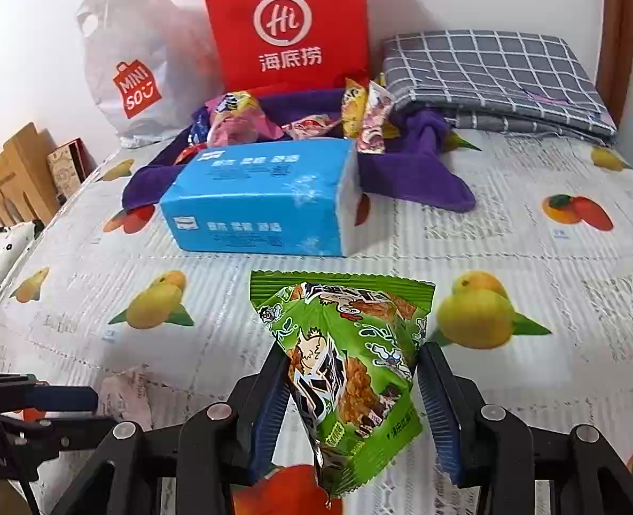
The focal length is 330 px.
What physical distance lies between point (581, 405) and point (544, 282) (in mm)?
96

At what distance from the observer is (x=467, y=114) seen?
1.139 feet

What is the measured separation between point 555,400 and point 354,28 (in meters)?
0.471

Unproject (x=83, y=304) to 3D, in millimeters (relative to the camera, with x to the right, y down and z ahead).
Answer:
(-231, 43, 261)

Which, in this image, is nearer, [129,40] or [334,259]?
[334,259]

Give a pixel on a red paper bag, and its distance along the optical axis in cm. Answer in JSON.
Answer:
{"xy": [286, 14], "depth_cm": 36.6}

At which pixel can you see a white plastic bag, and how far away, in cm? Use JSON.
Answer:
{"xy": [137, 62], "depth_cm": 40.0}

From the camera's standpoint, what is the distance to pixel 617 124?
0.399 m

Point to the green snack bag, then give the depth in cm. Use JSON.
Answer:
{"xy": [348, 367], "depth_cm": 8.6}

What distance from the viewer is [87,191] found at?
444 millimetres

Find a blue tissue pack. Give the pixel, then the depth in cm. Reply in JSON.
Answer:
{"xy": [265, 198], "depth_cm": 22.5}

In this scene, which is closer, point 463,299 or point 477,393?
point 477,393

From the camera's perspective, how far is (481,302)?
0.642ft

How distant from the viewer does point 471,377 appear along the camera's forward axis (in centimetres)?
16.2

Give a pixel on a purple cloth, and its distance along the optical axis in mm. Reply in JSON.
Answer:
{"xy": [404, 169], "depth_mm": 272}

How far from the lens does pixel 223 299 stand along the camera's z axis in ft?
0.779

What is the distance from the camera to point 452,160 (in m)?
0.318

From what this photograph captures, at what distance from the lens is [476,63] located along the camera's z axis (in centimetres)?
39.7

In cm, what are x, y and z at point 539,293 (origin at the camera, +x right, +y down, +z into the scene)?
(15.4, 2.5, 19.0)

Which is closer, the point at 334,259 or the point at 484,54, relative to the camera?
the point at 334,259

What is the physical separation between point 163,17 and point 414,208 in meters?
0.482

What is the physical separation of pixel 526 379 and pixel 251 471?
0.163 meters
